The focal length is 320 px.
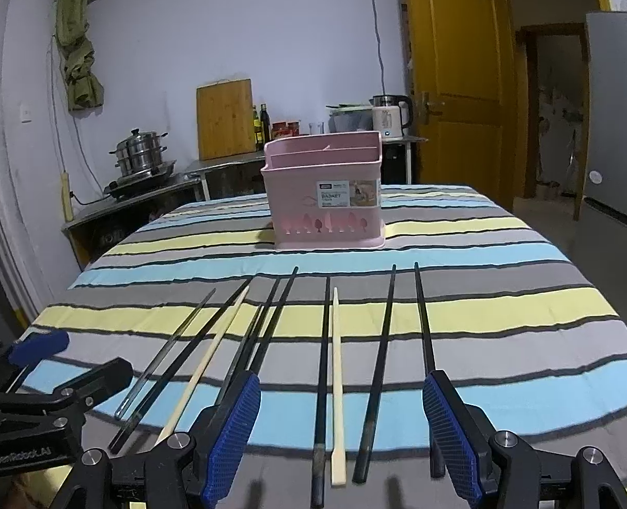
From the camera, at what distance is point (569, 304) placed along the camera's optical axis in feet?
0.740

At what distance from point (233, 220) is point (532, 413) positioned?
0.518m

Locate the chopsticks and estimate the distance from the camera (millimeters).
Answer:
[336, 379], 204 millimeters

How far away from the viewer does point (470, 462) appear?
57 mm

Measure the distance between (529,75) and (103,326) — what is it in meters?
3.793

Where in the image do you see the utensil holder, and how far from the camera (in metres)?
(325,193), 0.376 metres

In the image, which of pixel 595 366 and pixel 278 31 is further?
pixel 278 31

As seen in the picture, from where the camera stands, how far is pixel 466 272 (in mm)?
303

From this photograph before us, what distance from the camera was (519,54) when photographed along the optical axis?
2221mm

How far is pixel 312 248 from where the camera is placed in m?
0.407

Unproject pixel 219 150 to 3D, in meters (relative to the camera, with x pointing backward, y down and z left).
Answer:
(-1.661, -0.586, 0.527)

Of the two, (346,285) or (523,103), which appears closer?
(346,285)

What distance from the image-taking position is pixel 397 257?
0.352m

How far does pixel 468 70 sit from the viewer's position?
4.872 feet

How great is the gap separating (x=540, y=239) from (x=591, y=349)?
0.657 feet

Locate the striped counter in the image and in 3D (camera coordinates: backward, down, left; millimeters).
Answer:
(522,312), at (-232, 46, -184)

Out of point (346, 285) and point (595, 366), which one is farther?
point (346, 285)

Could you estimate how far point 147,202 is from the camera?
4.587 feet

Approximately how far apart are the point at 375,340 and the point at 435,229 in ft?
0.759

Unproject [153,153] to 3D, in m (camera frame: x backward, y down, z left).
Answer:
(-1.364, -0.513, 0.784)
